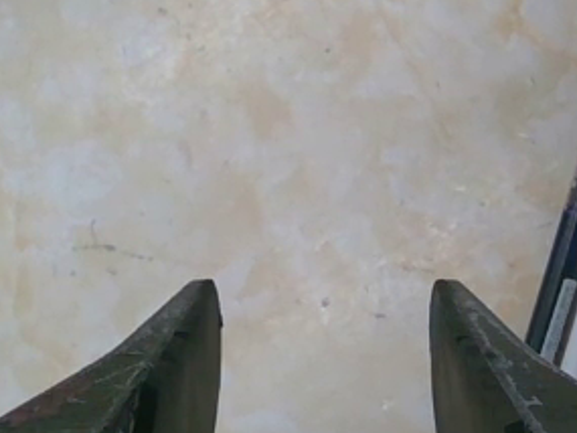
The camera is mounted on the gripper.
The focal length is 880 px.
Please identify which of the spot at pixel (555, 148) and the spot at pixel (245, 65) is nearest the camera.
The spot at pixel (555, 148)
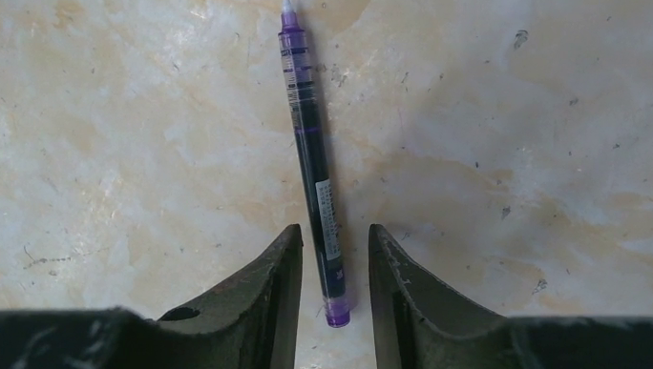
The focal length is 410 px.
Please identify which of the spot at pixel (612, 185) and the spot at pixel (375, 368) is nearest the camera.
The spot at pixel (612, 185)
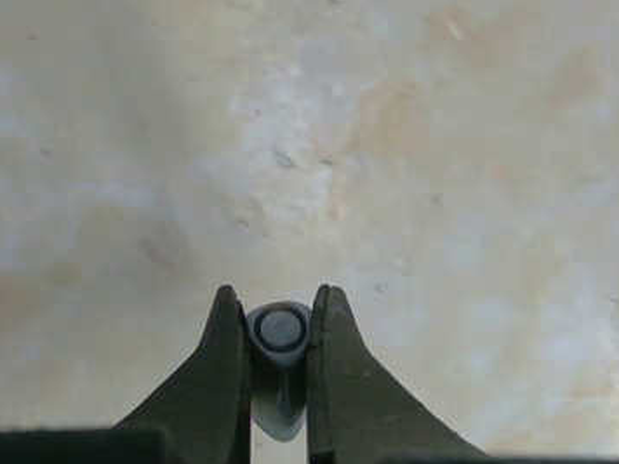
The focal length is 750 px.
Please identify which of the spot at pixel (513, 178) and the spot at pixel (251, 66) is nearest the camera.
The spot at pixel (251, 66)
